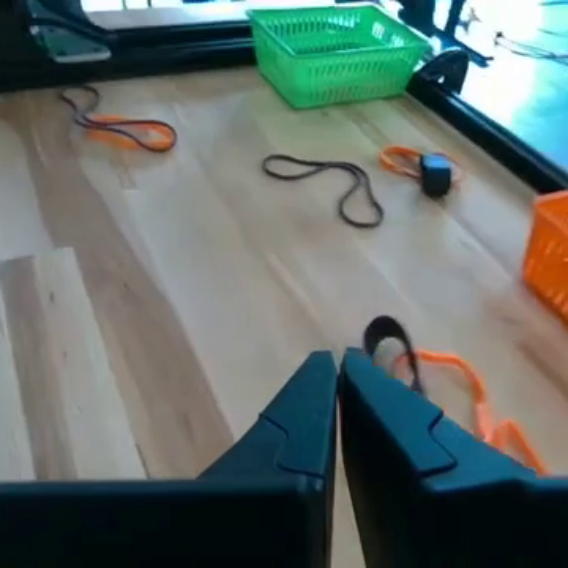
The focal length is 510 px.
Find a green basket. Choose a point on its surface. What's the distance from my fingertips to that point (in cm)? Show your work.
Where the fingertips would meet: pixel (344, 371), depth ≈ 10.9 cm
Green basket: pixel (338, 54), depth ≈ 45.7 cm
Forward = object depth − fingertip depth = 45.7 − 10.9 = 34.8 cm
Right of the fingertips ≈ 2.9 cm
Down from the fingertips ≈ -22.5 cm
Straight-line distance = √(forward² + right² + down²) = √(34.8² + 2.9² + (-22.5)²) = 41.5 cm
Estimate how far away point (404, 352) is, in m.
0.29
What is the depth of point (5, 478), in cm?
22.2
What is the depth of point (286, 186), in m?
0.40
